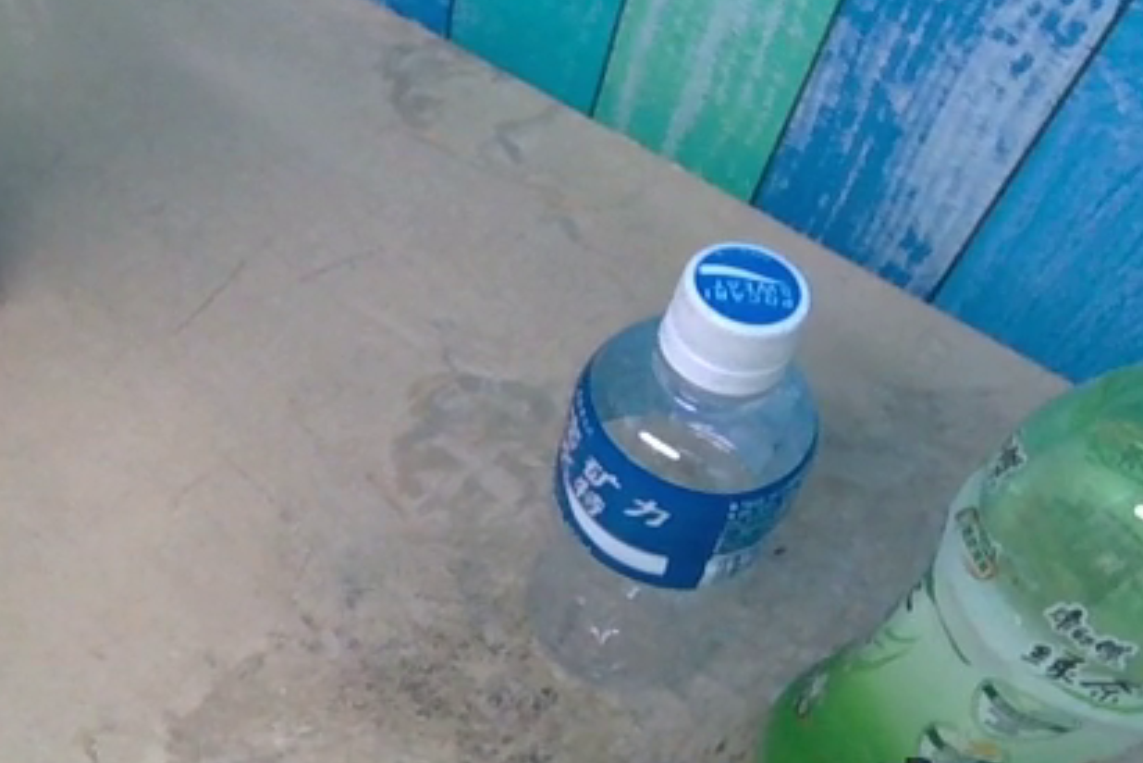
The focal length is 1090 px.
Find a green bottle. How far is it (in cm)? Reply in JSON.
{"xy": [1038, 633], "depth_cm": 21.3}
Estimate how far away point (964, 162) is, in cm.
45.5
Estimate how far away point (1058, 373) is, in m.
0.481
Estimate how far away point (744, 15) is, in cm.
47.8
